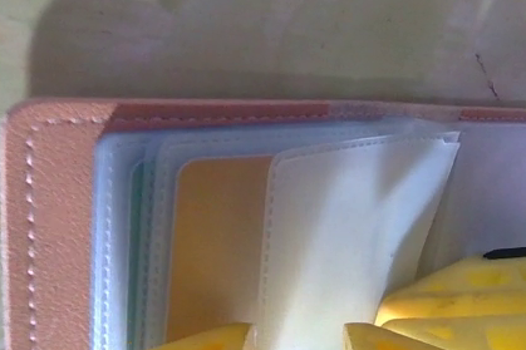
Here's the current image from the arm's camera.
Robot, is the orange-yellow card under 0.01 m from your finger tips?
No.
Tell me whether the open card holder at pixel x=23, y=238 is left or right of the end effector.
Left.
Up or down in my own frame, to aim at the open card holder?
Up.
